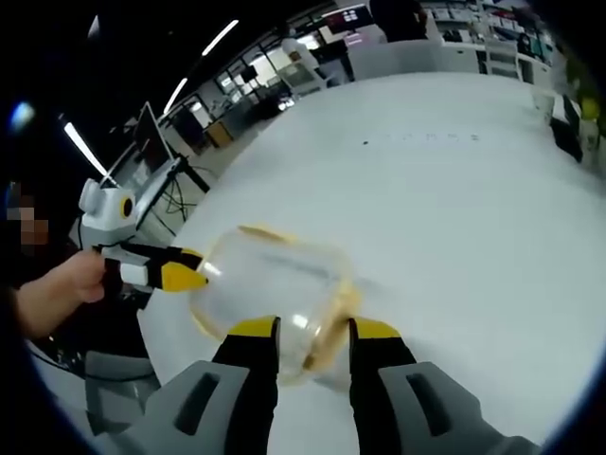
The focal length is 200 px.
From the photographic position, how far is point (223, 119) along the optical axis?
13.561 ft

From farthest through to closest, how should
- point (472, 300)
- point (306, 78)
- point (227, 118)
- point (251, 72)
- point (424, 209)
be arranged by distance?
point (227, 118)
point (251, 72)
point (306, 78)
point (424, 209)
point (472, 300)

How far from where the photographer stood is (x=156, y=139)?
0.469m

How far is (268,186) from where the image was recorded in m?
0.407

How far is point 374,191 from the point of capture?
0.262 metres

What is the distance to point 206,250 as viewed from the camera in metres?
0.375

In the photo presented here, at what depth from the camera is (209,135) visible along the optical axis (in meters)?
4.237

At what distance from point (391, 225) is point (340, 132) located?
0.299m

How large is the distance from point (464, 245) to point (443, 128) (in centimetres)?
25.0

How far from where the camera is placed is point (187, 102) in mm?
3966

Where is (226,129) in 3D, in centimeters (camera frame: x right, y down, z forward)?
(-210.8, -254.2, 424.1)

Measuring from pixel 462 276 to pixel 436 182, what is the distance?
0.430 feet

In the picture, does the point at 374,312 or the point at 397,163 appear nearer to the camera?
the point at 374,312

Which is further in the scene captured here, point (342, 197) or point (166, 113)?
point (166, 113)

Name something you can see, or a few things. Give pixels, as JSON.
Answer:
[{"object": "container", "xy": [270, 289]}]

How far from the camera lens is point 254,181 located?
0.456 m

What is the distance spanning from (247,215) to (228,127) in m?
5.036

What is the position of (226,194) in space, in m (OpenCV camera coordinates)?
(-0.224, -0.097, 0.495)
